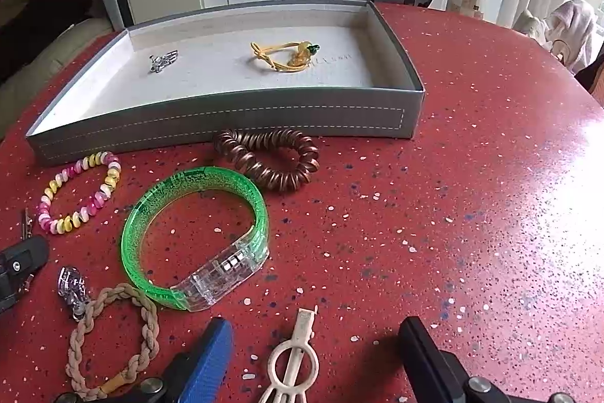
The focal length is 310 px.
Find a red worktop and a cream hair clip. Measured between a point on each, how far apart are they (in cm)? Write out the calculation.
Red worktop: pixel (501, 227), depth ≈ 15.2 cm
Cream hair clip: pixel (290, 380), depth ≈ 11.3 cm
Difference across the image ≈ 12.9 cm
Depth difference = 15.2 − 11.3 = 3.9 cm
Total distance = √(difference across the image² + depth difference²) = √(12.9² + 3.9²) = 13.5 cm
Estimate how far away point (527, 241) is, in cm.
14.8
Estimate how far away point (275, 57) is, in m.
0.241
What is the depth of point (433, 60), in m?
0.256
